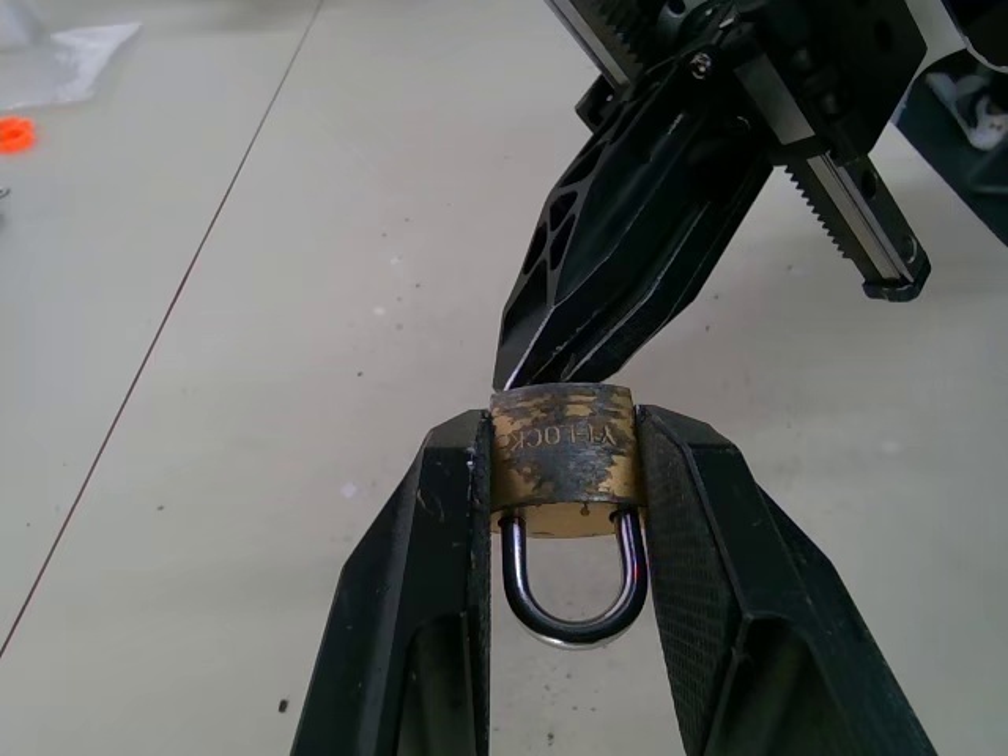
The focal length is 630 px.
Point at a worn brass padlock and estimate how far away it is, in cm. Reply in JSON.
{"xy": [564, 437], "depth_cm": 9.3}
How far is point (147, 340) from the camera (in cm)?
27.0
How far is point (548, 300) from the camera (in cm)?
11.1
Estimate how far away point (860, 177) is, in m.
0.12
